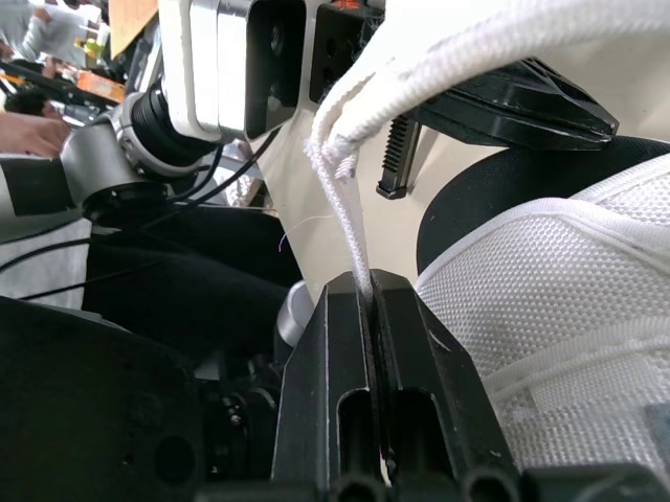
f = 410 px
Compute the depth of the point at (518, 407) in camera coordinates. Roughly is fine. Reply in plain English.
The point at (518, 407) has a depth from the camera of 3 in.

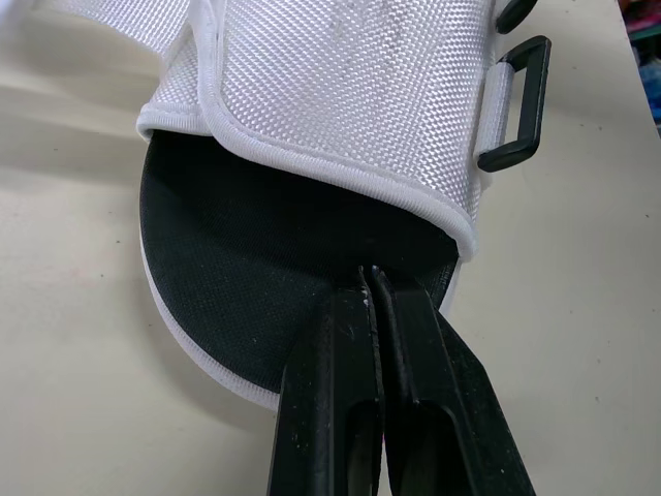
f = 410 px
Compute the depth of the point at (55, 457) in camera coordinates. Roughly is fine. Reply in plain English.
The point at (55, 457) has a depth from the camera of 4 in.

